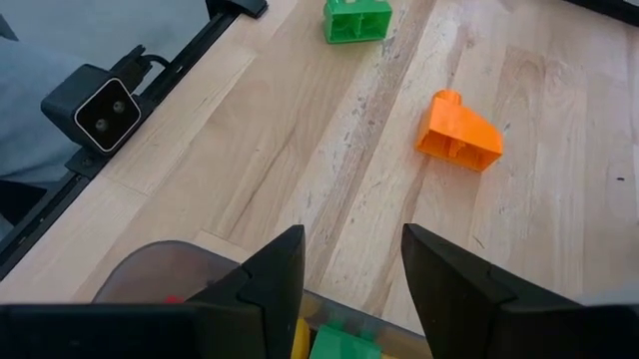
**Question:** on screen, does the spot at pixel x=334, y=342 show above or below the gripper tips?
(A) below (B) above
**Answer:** A

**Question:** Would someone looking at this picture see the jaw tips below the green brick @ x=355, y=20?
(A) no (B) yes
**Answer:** B

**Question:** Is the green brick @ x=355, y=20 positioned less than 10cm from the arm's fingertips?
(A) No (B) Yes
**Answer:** A

